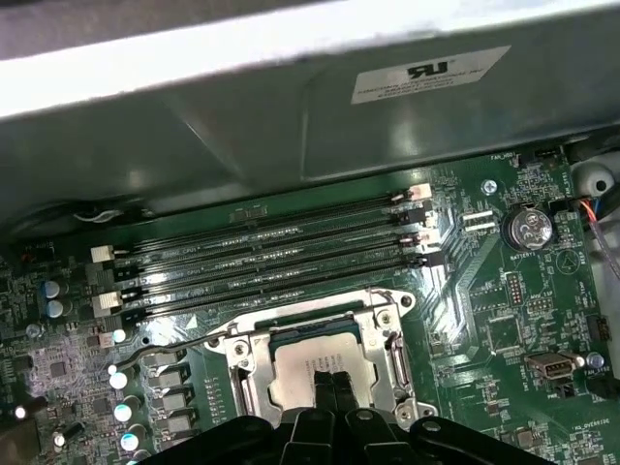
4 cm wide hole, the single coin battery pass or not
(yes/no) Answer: yes
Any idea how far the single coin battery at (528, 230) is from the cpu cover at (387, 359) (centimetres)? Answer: 9.3 cm
